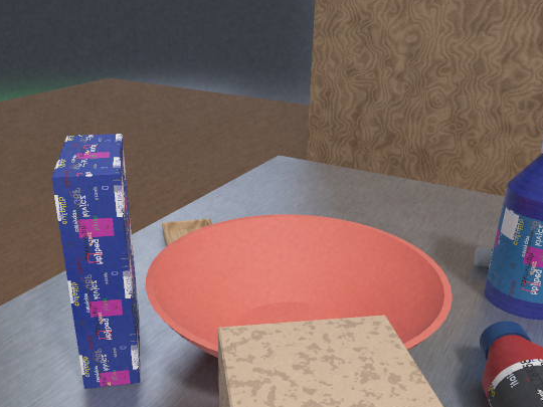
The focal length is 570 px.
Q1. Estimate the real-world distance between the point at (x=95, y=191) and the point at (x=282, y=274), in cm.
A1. 20 centimetres

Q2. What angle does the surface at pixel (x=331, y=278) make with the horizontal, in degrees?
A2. 40°

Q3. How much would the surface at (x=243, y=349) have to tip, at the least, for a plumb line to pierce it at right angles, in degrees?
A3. 0°

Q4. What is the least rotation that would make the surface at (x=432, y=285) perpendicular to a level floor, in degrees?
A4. 36°

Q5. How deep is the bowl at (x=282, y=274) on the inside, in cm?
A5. 5 centimetres

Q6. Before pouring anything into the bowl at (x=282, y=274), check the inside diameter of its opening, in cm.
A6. 20 centimetres

